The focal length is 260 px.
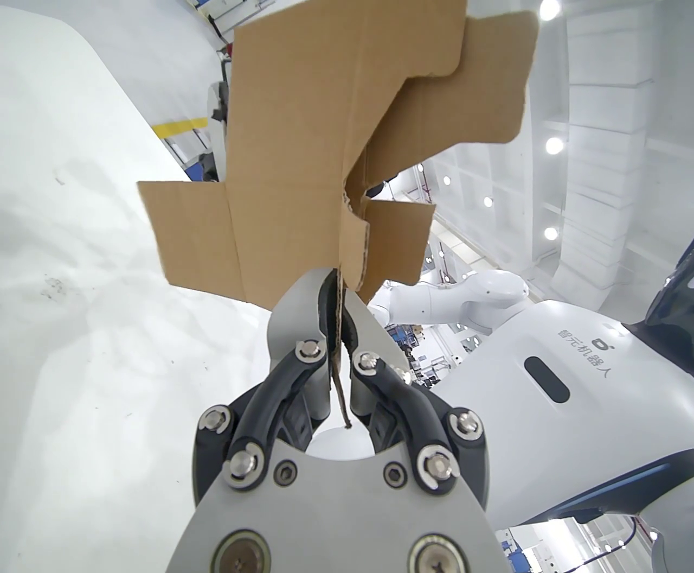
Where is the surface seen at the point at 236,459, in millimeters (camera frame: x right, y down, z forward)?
(-23, 39, 59)

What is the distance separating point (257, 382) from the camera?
45.8 cm

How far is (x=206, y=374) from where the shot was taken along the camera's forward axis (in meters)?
0.356

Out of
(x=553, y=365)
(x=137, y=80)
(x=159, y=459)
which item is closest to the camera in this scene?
(x=159, y=459)

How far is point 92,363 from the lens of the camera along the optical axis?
22.6cm

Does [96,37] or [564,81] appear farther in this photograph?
[564,81]

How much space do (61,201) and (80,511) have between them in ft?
0.974

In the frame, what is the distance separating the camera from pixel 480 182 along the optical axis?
543.5cm

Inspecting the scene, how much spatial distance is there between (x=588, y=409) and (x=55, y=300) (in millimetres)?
567

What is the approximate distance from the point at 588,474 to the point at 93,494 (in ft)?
1.599

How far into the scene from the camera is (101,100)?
371 millimetres

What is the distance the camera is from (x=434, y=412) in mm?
73

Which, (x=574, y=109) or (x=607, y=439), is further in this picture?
(x=574, y=109)

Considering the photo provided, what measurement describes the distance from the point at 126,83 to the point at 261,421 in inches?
102.71

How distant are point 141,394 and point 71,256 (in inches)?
6.22

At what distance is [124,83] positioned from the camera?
1.625 m

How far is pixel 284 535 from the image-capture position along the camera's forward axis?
0.049 m

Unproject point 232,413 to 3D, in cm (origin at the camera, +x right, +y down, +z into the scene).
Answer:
(-3.0, 3.5, 7.4)

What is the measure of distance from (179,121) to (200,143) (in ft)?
0.860

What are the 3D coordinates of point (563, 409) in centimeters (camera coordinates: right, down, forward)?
(27.4, 14.1, 29.8)

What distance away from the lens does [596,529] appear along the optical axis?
368.3cm

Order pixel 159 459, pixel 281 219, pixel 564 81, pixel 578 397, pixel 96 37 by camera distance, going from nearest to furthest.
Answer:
pixel 281 219 → pixel 159 459 → pixel 578 397 → pixel 96 37 → pixel 564 81

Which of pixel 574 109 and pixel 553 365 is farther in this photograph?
pixel 574 109
